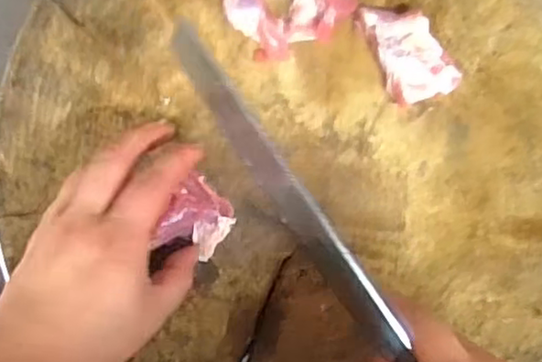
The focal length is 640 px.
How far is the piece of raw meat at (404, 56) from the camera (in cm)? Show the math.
Edges: (370, 7), (410, 106)
Actual size ≈ 6.9 cm
Size in pixels = √((410 − 370)² + (106 − 7)²) = 107 px
Depth = focal length × actual size ÷ size in pixels = 640 × 6.9 ÷ 107 = 41.3 cm
